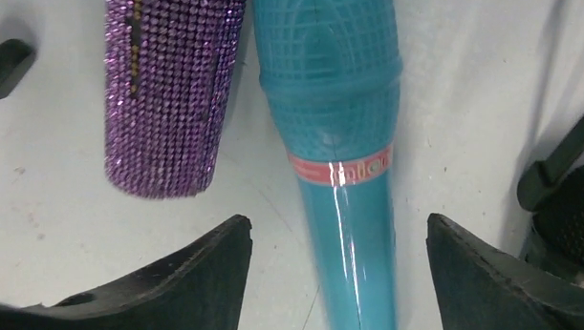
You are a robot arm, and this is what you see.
| closer: the purple glitter microphone at (x=170, y=60) or the spot at pixel (x=494, y=47) | the purple glitter microphone at (x=170, y=60) |
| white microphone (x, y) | white microphone not visible |
| estimated depth of the light blue microphone at (x=347, y=136) | 12.5cm |
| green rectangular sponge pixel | not visible |
